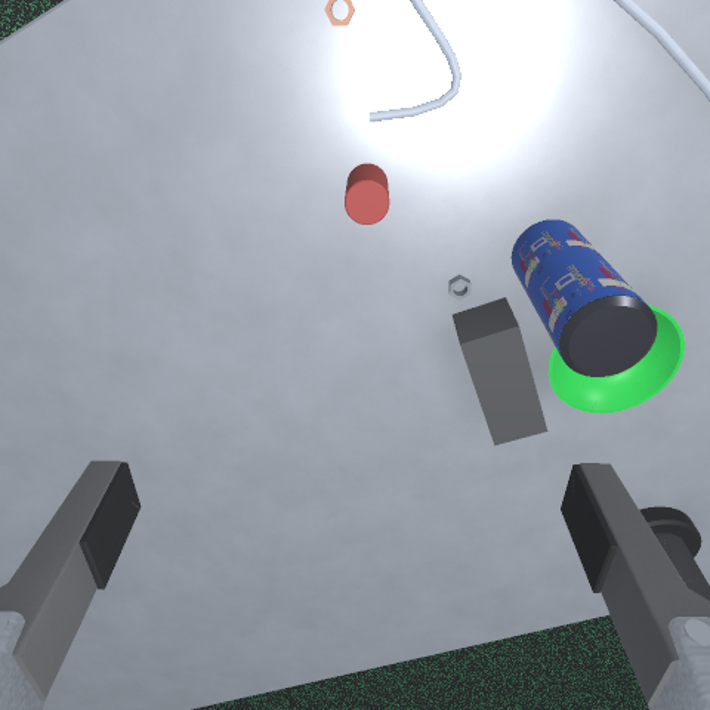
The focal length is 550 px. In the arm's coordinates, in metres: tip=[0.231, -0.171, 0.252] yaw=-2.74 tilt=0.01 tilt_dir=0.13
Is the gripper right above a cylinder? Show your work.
Cylinder: at (367, 194)
Going straight down, the gripper lands at: (362, 196)
Gap right in the picture ≈ 0.003 m
Gap up in the picture ≈ 0.001 m
Picture right, in the arm's axes = (cos(yaw), sin(yaw)) = (cos(-2.74), sin(-2.74)) = (-0.920, -0.391)
Picture up, in the arm's axes = (-sin(yaw), cos(yaw)) = (0.391, -0.920)
Move = gap right × picture right + gap up × picture up = 0.003 × (-0.920, -0.391) + 0.001 × (0.391, -0.920) = (-0.002, -0.002) m
Goal = tip + move = (0.231, -0.171) + (-0.002, -0.002) = (0.229, -0.173) m
Distance to move = √((-0.002)² + (-0.002)²) = 0.003 m
Lined up (within 0.02 m)? 0.003 < 0.02, so yes
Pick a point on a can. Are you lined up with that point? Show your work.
Can: at (582, 301)
Going straight down, the gripper lands at: (362, 196)
Gap right in the picture ≈ 0.121 m
Gap up in the picture ≈ -0.034 m
Picture right, in the arm's axes = (cos(yaw), sin(yaw)) = (cos(-2.74), sin(-2.74)) = (-0.920, -0.391)
Picture up, in the arm's axes = (-sin(yaw), cos(yaw)) = (0.391, -0.920)
Move = gap right × picture right + gap up × picture up = 0.121 × (-0.920, -0.391) + (-0.034) × (0.391, -0.920) = (-0.125, -0.016) m
Goal = tip + move = (0.231, -0.171) + (-0.125, -0.016) = (0.106, -0.187) m
Distance to move = √((-0.125)² + (-0.016)²) = 0.126 m
Lined up (within 0.02 m)? 0.126 ≥ 0.02, so no
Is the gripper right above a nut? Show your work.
Nut: at (336, 21)
Going straight down, the gripper lands at: (362, 196)
Gap right in the picture ≈ -0.017 m
Gap up in the picture ≈ 0.095 m
Picture right, in the arm's axes = (cos(yaw), sin(yaw)) = (cos(-2.74), sin(-2.74)) = (-0.920, -0.391)
Picture up, in the arm's axes = (-sin(yaw), cos(yaw)) = (0.391, -0.920)
Move = gap right × picture right + gap up × picture up = -0.017 × (-0.920, -0.391) + 0.095 × (0.391, -0.920) = (0.053, -0.081) m
Goal = tip + move = (0.231, -0.171) + (0.053, -0.081) = (0.284, -0.252) m
Distance to move = √(0.053² + (-0.081)²) = 0.097 m
Lined up (within 0.02 m)? 0.097 ≥ 0.02, so no
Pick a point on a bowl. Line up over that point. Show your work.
Bowl: at (627, 382)
Going straight down, the gripper lands at: (362, 196)
Gap right in the picture ≈ 0.225 m
Gap up in the picture ≈ -0.168 m
Picture right, in the arm's axes = (cos(yaw), sin(yaw)) = (cos(-2.74), sin(-2.74)) = (-0.920, -0.391)
Picture up, in the arm's axes = (-sin(yaw), cos(yaw)) = (0.391, -0.920)
Move = gap right × picture right + gap up × picture up = 0.225 × (-0.920, -0.391) + (-0.168) × (0.391, -0.920) = (-0.273, 0.067) m
Goal = tip + move = (0.231, -0.171) + (-0.273, 0.067) = (-0.042, -0.104) m
Distance to move = √((-0.273)² + 0.067²) = 0.281 m
Lined up already (within 0.02 m)? 0.281 ≥ 0.02, so no
